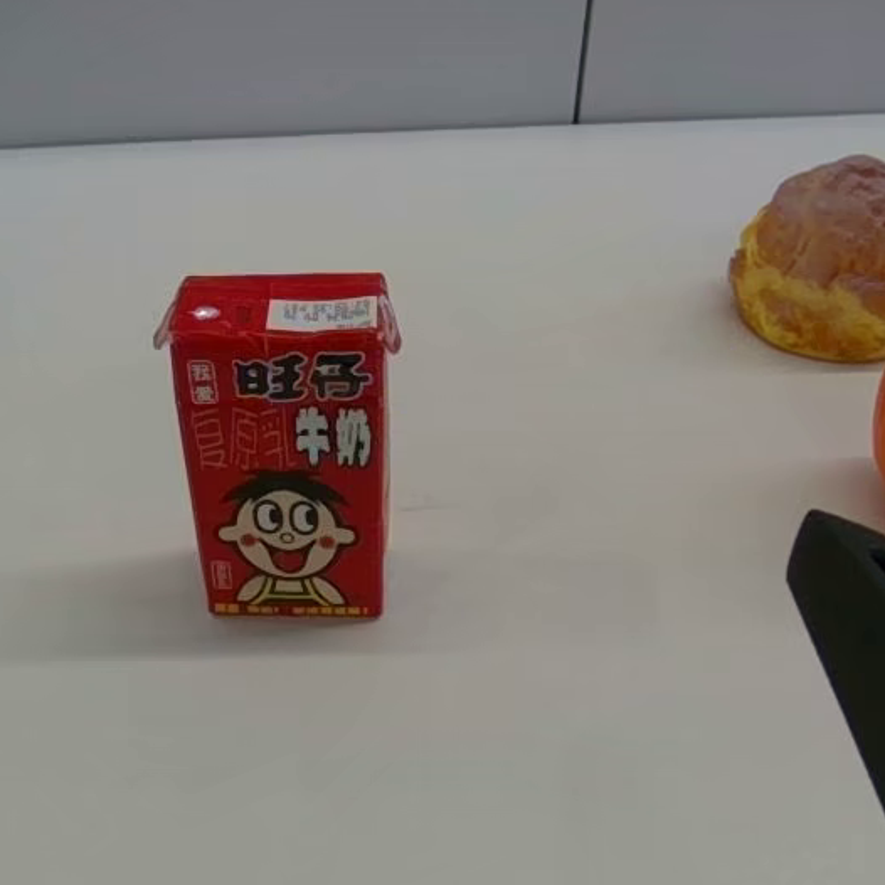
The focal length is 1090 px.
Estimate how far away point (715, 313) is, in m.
0.420
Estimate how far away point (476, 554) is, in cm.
31.5
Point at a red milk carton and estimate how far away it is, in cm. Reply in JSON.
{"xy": [280, 340], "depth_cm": 24.3}
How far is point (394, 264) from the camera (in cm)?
46.3
